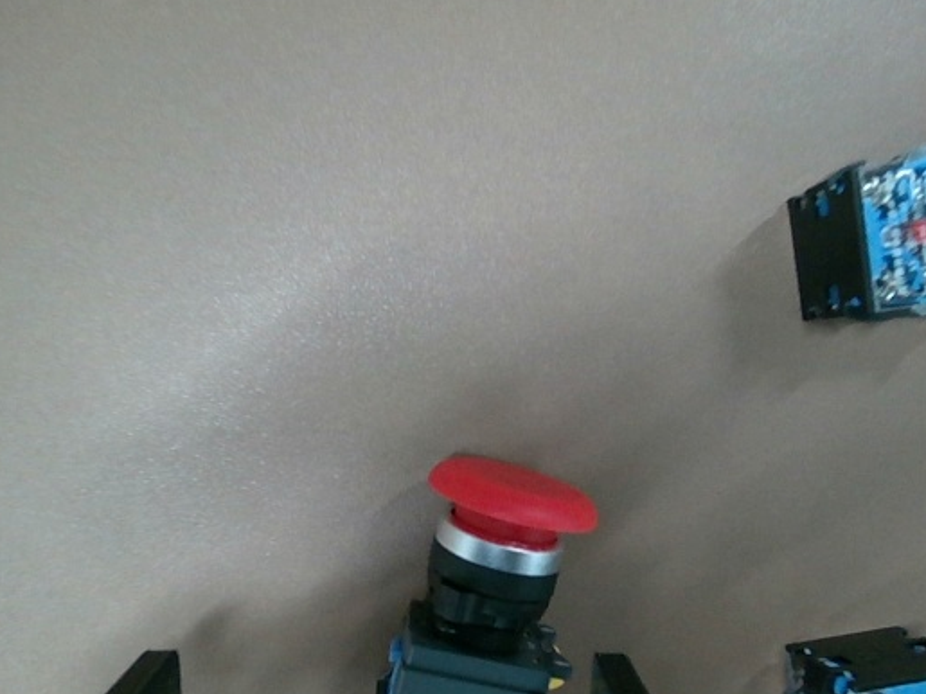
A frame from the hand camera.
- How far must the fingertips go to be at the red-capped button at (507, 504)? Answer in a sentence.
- The straight-line distance between the gripper tips and the red-capped button at (507, 504) is 5.5 centimetres.
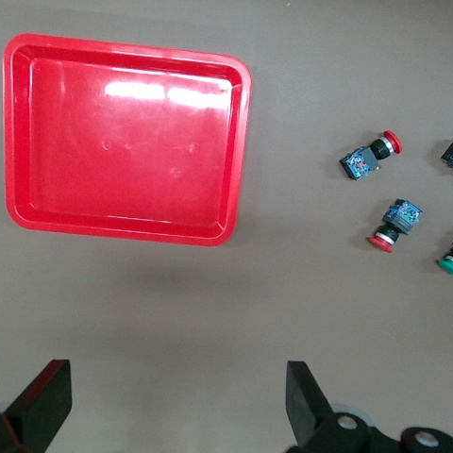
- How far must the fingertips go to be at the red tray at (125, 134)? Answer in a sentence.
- The straight-line distance between the gripper tips and the red tray at (125, 134) is 42.9 centimetres.
